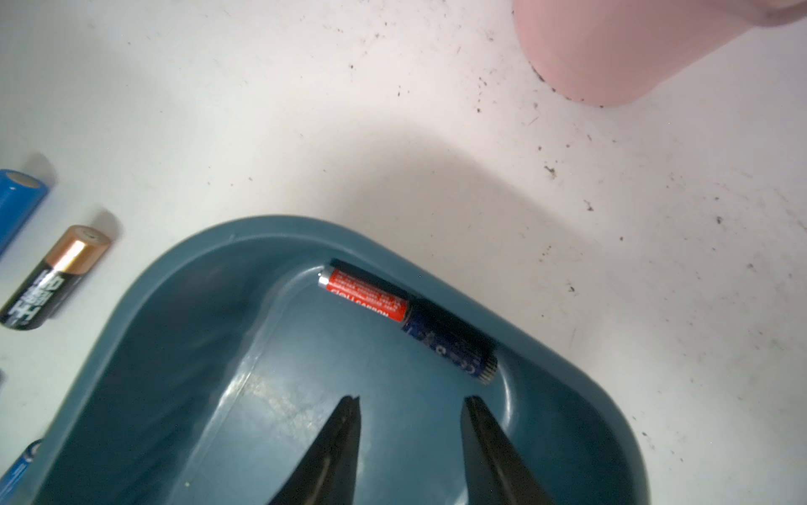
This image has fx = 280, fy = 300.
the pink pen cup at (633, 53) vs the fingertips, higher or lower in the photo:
Higher.
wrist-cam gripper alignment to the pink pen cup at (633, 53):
Right by 8.5 cm and up by 10.2 cm.
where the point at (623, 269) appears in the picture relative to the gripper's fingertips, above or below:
Above.
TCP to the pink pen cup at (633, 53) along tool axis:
6.4 cm.
